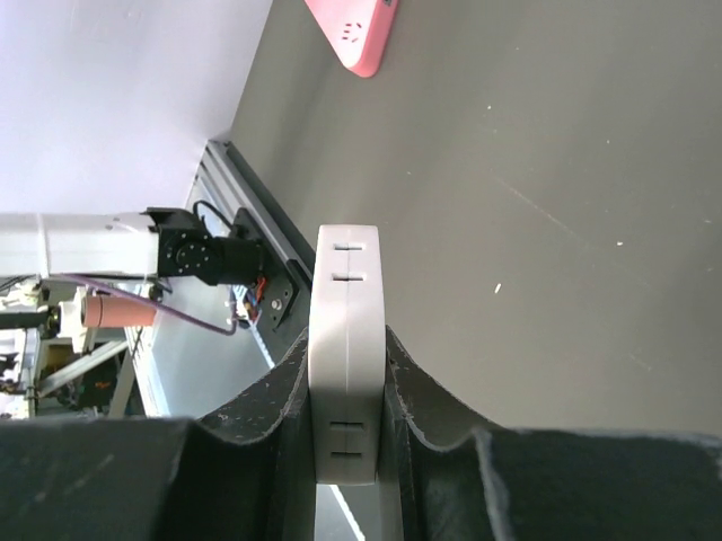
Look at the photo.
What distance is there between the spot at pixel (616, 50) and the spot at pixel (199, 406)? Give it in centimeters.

75.3 centimeters

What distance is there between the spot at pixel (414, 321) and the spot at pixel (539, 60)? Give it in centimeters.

22.9 centimeters

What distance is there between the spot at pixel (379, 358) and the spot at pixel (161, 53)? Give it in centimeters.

74.2 centimeters

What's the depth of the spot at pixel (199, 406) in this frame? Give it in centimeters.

76.1 centimeters

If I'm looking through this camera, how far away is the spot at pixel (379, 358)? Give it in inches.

3.9 inches

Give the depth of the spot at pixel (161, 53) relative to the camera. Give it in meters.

0.671 meters

